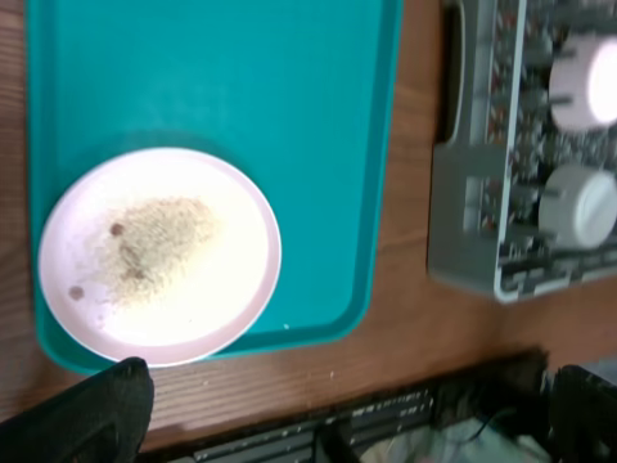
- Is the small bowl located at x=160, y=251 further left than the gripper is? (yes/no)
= yes
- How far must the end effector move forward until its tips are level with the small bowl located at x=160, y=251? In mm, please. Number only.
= 229
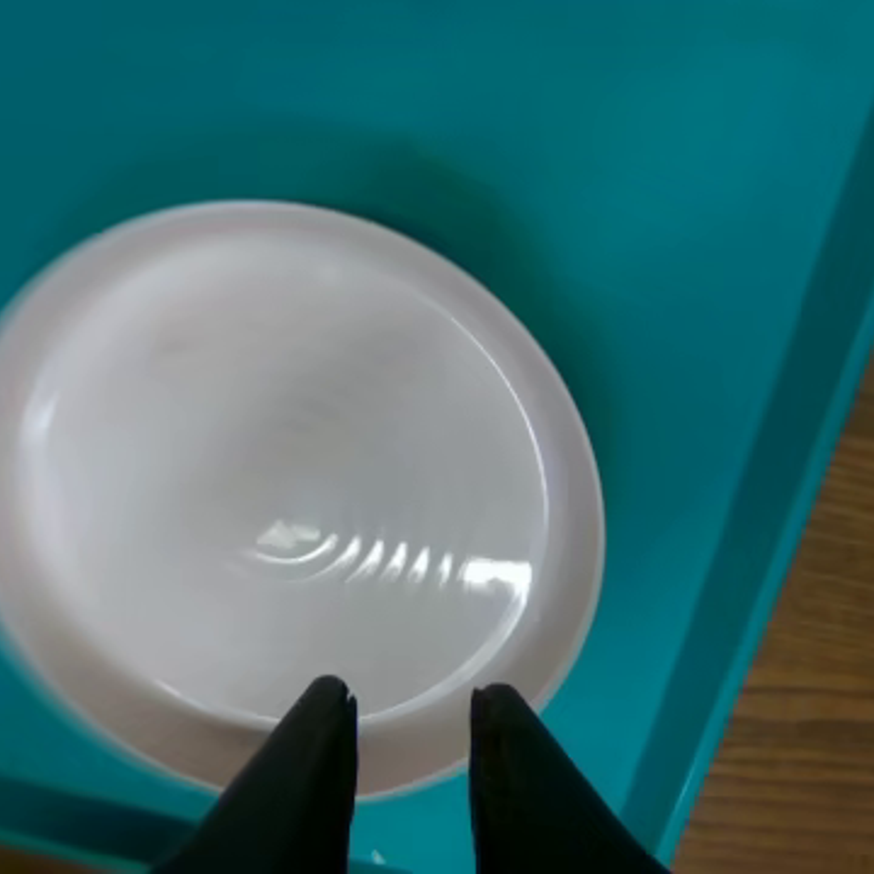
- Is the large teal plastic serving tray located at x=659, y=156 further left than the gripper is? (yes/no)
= no
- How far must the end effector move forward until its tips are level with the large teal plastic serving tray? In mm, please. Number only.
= 156
